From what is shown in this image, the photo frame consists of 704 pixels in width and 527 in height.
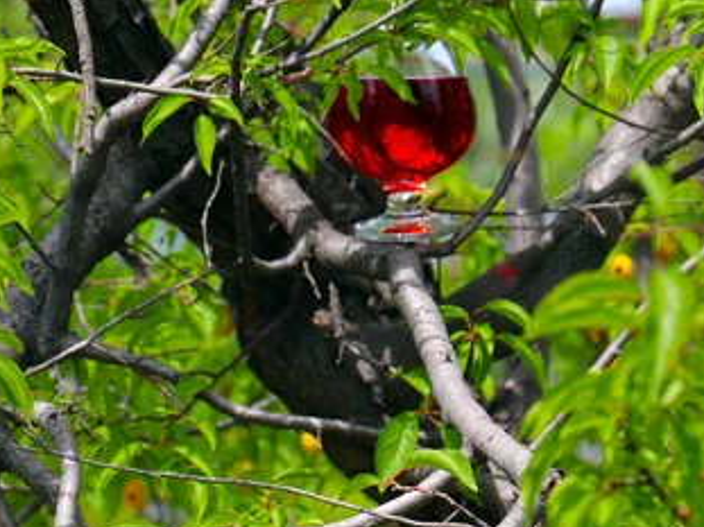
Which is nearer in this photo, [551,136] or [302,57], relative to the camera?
[302,57]

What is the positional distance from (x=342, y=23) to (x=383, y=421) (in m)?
0.60

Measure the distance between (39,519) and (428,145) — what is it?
67.5 inches

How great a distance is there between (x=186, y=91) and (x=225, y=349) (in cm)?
266

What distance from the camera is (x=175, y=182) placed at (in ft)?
13.6

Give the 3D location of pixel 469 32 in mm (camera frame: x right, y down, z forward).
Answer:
(135, -265, 3841)

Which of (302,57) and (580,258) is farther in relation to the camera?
(580,258)

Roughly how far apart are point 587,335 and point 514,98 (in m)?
0.51

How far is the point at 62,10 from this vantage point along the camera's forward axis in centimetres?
389

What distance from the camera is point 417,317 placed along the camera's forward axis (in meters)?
3.50

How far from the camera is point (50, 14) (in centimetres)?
392

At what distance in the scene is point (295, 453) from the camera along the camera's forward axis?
228 inches

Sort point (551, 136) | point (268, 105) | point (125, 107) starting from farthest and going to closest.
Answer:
point (551, 136) → point (268, 105) → point (125, 107)

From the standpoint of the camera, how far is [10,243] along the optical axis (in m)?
5.33

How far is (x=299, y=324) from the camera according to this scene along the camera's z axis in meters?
4.53

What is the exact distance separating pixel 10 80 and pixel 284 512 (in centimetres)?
86

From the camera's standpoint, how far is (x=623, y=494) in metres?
1.98

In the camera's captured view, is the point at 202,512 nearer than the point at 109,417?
Yes

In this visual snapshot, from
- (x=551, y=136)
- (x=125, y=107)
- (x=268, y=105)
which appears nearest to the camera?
(x=125, y=107)

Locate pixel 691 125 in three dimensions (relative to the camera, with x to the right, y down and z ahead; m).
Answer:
(0.46, -0.19, 4.55)

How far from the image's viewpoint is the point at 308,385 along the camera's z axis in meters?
4.48

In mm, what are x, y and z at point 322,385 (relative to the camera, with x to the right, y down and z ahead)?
(-39, 162, 4453)

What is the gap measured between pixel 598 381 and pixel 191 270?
11.9ft
